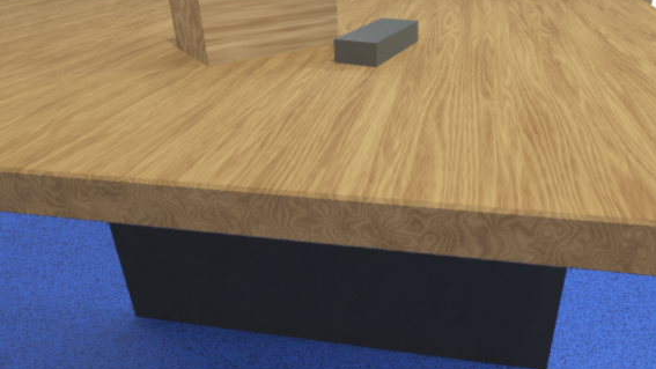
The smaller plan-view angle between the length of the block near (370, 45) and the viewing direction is 30 degrees.
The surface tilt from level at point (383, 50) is 90 degrees.
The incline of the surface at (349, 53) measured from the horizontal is 90 degrees.
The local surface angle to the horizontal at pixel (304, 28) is 90 degrees.
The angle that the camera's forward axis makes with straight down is 62 degrees.
